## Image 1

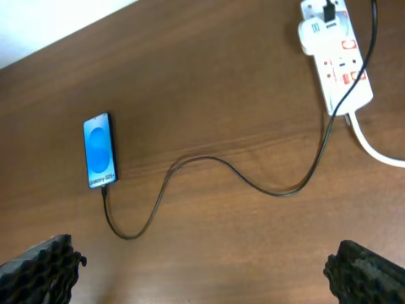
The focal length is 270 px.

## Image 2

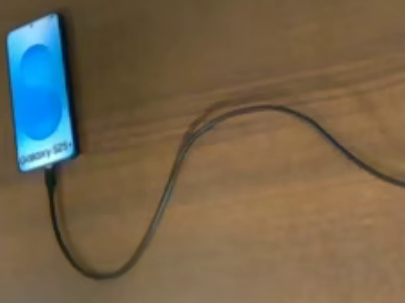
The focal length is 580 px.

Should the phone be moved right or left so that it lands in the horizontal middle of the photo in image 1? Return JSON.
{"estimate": "right"}

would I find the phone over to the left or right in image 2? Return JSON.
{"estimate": "left"}

